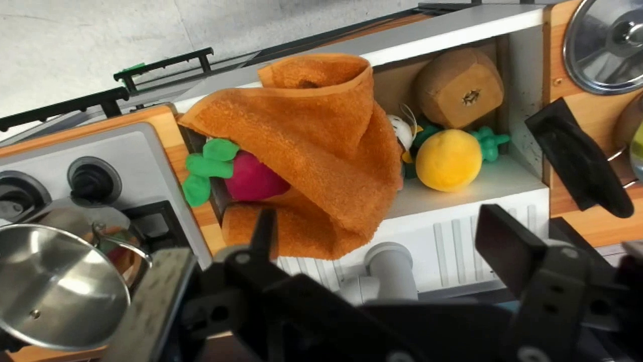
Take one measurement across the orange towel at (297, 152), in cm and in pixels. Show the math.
Physical span ≈ 18.7 cm
Edges: (265, 67), (337, 257)
Apparent span = √((337 - 265)² + (257 - 67)²) = 203 px
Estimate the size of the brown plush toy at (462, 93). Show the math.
Physical span ≈ 7.4 cm
Edges: (439, 56), (477, 118)
Apparent span = √((477 - 439)² + (118 - 56)²) = 73 px
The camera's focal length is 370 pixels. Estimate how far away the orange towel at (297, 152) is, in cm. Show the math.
Depth = focal length × physical span / apparent span = 370 × 18.7 / 203 = 34.1 cm
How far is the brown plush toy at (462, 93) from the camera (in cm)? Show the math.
Depth = focal length × physical span / apparent span = 370 × 7.4 / 73 = 37.5 cm
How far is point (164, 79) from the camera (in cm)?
77.4
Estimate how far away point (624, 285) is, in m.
0.103
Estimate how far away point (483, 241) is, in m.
0.146
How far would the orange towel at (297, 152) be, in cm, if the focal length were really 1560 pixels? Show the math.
Depth = focal length × physical span / apparent span = 1560 × 18.7 / 203 = 143.7 cm
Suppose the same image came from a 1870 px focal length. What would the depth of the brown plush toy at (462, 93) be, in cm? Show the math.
Depth = focal length × physical span / apparent span = 1870 × 7.4 / 73 = 189.6 cm
